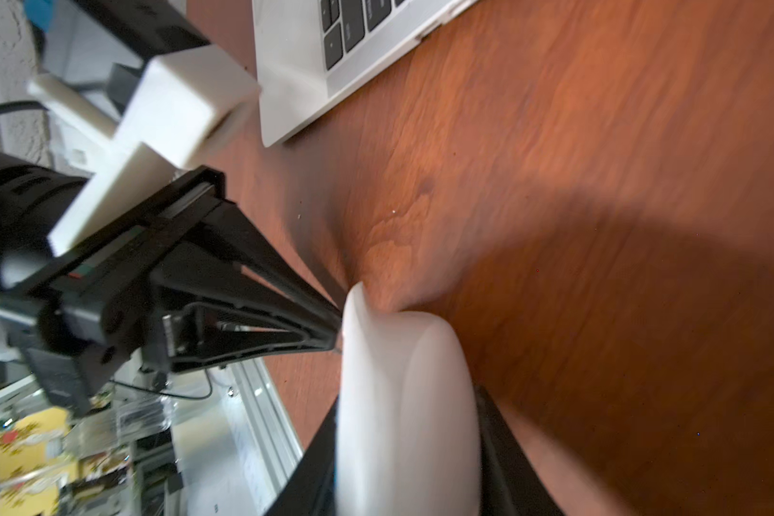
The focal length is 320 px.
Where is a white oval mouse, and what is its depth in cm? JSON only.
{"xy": [395, 457], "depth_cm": 5.6}
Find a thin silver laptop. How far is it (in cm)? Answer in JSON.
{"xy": [350, 2], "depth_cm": 15.6}
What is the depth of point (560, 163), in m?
0.09
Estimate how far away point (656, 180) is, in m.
0.08
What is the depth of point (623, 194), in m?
0.08
